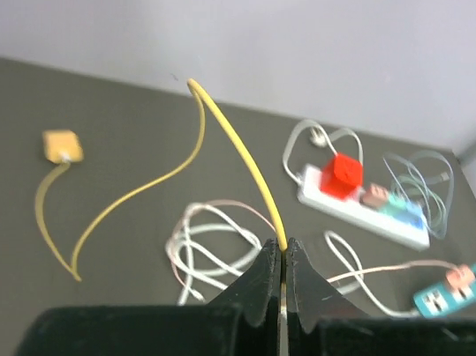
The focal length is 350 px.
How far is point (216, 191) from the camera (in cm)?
61.9
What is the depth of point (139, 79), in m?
0.664
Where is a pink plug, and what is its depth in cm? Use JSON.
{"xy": [460, 277], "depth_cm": 58.8}
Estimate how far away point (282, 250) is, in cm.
12.7
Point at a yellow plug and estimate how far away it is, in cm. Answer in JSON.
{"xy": [62, 146], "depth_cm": 51.2}
